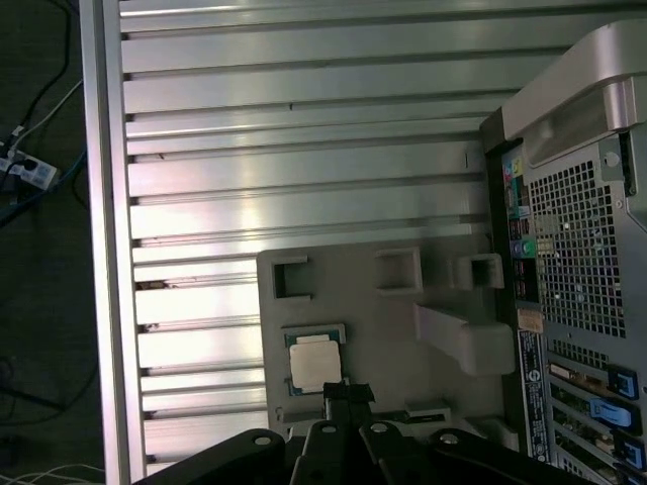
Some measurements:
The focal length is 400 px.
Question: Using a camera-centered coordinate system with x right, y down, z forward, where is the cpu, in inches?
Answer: -0.3, 4.0, 13.7

